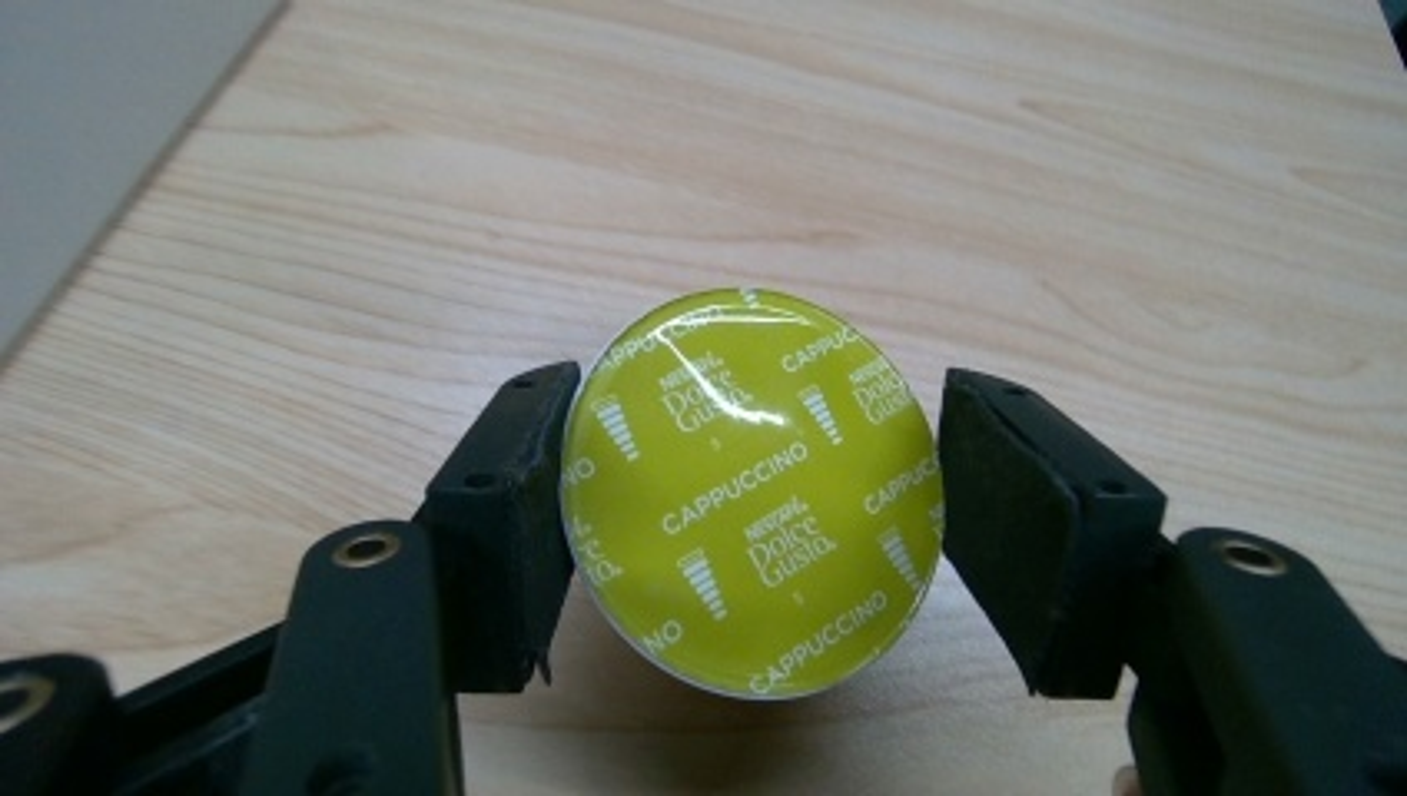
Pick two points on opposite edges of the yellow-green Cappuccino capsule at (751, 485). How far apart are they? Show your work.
Physical size ≈ 5.3 cm
Opposite edges: (751, 290), (751, 698)
Apparent size = 698 - 290 = 408 px
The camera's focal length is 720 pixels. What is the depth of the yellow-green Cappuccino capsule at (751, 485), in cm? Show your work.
Depth = focal length × physical size / apparent size = 720 × 5.3 / 408 = 9.4 cm
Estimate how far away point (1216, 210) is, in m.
0.188
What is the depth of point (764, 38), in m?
0.200
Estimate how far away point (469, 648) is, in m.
0.076
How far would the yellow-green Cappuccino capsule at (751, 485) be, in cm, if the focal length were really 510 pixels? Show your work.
Depth = focal length × physical size / apparent size = 510 × 5.3 / 408 = 6.6 cm
